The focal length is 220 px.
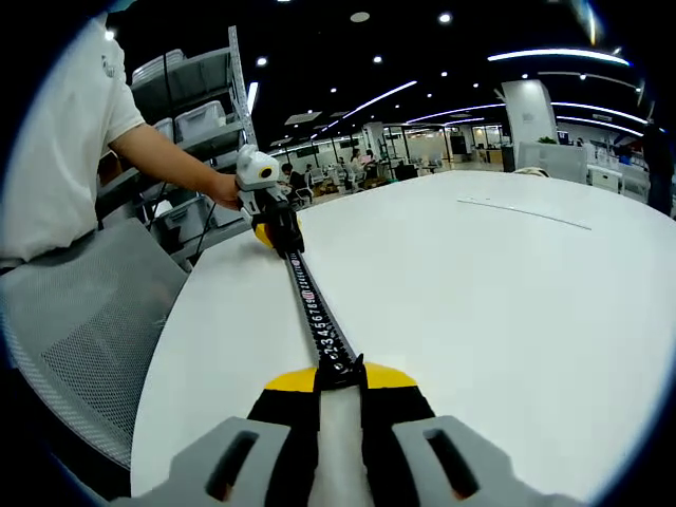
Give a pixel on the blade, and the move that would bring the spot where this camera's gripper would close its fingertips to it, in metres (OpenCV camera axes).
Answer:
(318,311), offset (-0.023, -0.022, 0.053)

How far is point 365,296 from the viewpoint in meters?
0.20

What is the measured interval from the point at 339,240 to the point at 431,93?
20.708 ft

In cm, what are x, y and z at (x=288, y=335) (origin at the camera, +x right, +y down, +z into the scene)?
(-4.4, 6.1, 17.6)

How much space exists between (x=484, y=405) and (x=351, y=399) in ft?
0.24

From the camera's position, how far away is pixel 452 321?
0.474 feet

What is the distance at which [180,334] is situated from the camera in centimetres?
20.5

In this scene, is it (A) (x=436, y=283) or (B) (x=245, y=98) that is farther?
(B) (x=245, y=98)

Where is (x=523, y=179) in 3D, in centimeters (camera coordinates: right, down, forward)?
(64.9, -29.6, 56.2)

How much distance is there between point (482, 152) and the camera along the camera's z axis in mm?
4650

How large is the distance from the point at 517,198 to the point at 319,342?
0.50 meters

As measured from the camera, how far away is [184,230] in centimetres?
112.1

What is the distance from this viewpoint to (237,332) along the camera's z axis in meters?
0.19

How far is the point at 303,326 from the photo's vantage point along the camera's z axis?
0.18m

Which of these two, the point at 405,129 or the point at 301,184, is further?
the point at 405,129

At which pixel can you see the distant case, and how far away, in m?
(280, 228), 0.336 m

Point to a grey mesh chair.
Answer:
(74, 318)

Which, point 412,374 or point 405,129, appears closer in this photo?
point 412,374

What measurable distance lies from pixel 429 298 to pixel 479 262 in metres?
0.08

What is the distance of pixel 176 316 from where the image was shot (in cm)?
24.6
